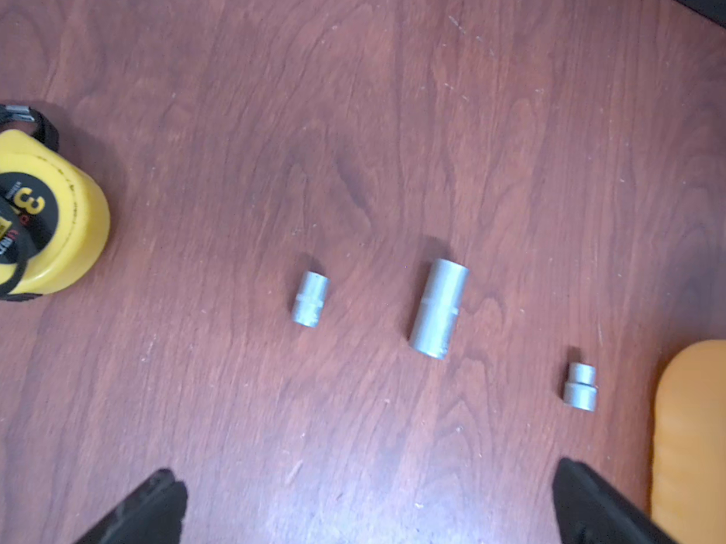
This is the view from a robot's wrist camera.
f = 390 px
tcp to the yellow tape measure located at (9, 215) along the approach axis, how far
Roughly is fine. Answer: 0.08 m.
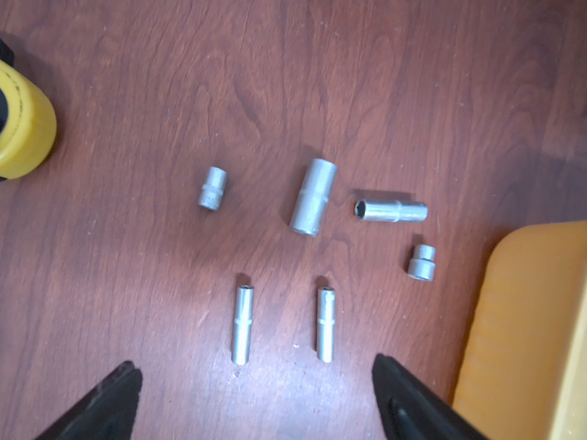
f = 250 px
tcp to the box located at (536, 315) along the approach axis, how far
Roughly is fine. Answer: 0.05 m.
